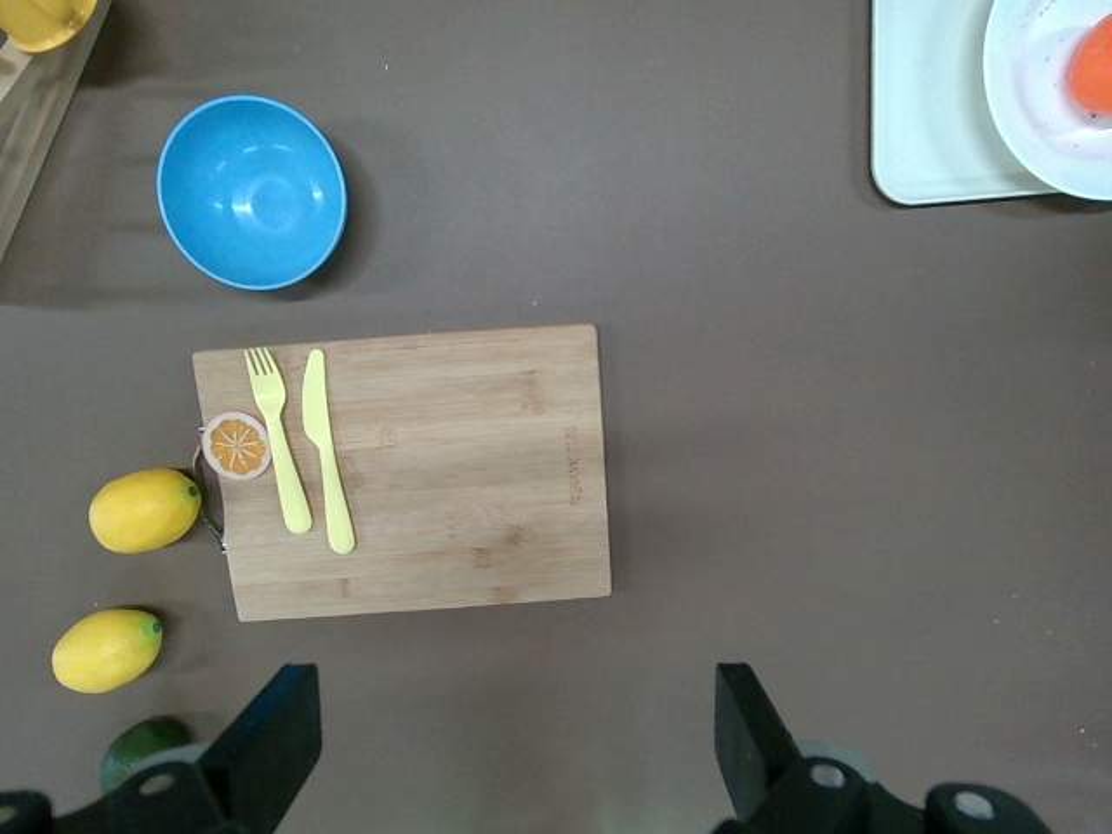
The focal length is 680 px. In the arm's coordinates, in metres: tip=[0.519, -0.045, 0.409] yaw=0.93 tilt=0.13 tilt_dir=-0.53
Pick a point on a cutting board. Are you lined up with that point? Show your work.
Cutting board: pixel (469, 433)
Where the gripper would land: (541, 392)
Error right in the image ≈ -0.060 m
Error up in the image ≈ -0.032 m
Image right, in the arm's axes = (cos(yaw), sin(yaw)) = (cos(0.93), sin(0.93)) = (0.598, 0.802)
Image up, in the arm's axes = (-sin(yaw), cos(yaw)) = (-0.802, 0.598)
Move = error right * image right + error up * image up = -0.060 * (0.598, 0.802) + (-0.032) * (-0.802, 0.598) = (-0.010, -0.067) m
Goal = tip + move = (0.519, -0.045) + (-0.010, -0.067) = (0.509, -0.112) m
Length of the move = sqrt((-0.010)^2 + (-0.067)^2) = 0.068 m
Lined up (within 0.02 m)? 0.068 >= 0.02, so no
